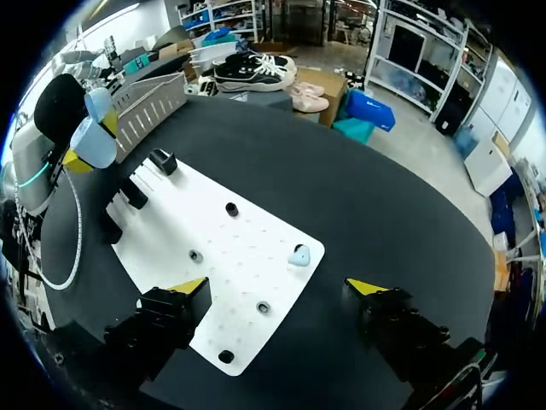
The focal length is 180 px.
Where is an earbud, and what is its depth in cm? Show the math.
Position in the image: (299, 254)
Edge pixels: (299, 244), (299, 266)
Apparent size = 266 - 244 = 22 px
Real size ≈ 1.7 cm
Distance from the camera = focal length * real size / apparent size = 180 * 1.7 / 22 = 13.9 cm
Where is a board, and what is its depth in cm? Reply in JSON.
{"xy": [214, 240], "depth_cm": 17.2}
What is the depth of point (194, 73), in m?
1.34
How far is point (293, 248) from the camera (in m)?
0.17
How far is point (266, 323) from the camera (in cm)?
13.7
